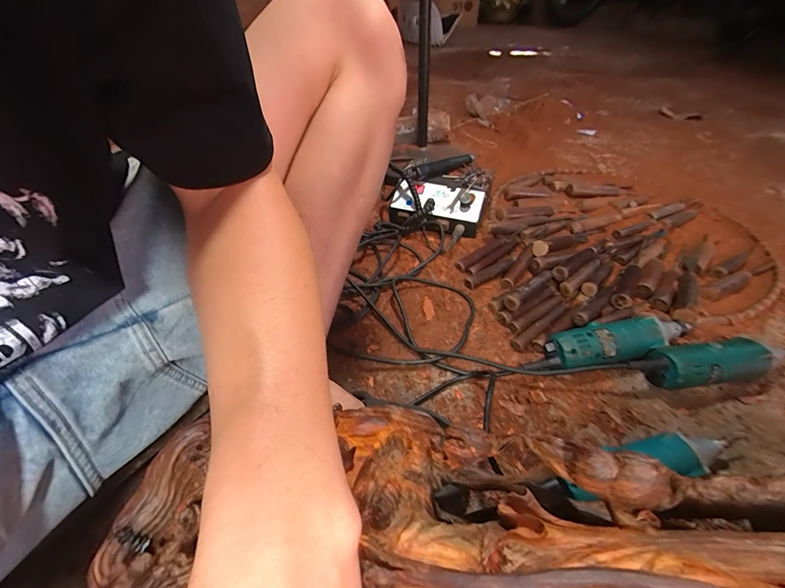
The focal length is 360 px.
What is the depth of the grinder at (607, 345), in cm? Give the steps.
Edges: (545, 350), (685, 330)
True size ≈ 19.0 cm
Size in pixels = √((685 − 545)² + (350 − 330)²) = 141 px
Distance = focal length × true size / size in pixels = 360 × 19.0 / 141 = 48.5 cm
